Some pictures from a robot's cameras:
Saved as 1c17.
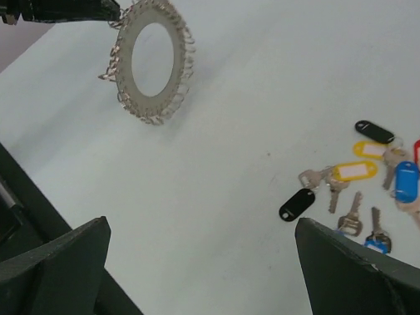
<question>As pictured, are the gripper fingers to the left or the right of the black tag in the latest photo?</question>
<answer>left</answer>
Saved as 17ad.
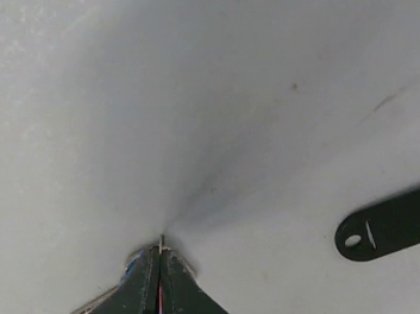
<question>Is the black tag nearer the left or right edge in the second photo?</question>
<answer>right</answer>
